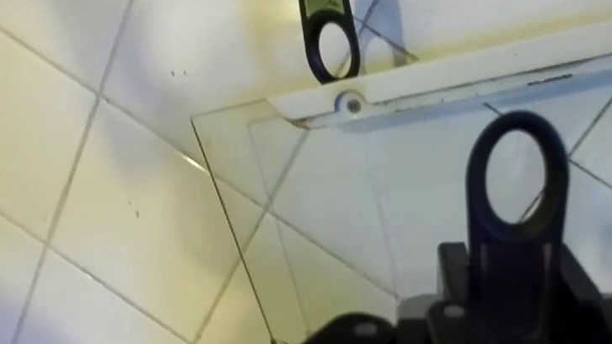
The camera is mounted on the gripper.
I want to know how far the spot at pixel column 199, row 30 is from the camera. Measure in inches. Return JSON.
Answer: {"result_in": 12.4}
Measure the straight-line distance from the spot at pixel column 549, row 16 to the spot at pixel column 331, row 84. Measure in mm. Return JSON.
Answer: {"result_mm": 94}
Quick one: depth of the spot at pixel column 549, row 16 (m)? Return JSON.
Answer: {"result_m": 0.249}
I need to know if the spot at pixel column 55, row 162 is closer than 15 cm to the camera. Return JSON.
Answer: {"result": false}
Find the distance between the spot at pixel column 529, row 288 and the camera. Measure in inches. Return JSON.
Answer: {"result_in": 5.6}
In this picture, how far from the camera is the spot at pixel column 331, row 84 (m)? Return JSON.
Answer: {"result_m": 0.255}
